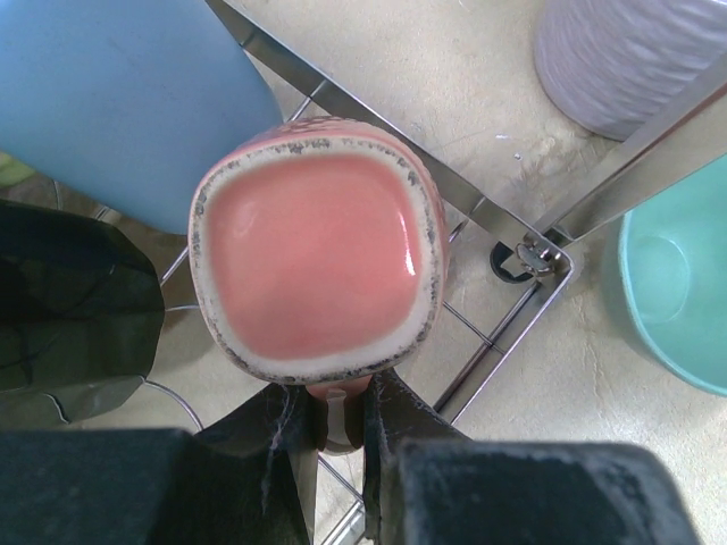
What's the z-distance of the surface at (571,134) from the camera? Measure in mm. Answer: I'd estimate 224 millimetres.
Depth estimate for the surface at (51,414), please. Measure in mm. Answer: That's 150 millimetres.
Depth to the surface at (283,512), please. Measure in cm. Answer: Depth: 7.3 centimetres.
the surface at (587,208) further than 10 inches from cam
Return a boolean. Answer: False
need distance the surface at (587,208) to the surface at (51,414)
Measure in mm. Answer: My estimate is 182 millimetres.
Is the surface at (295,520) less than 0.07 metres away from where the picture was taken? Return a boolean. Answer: False
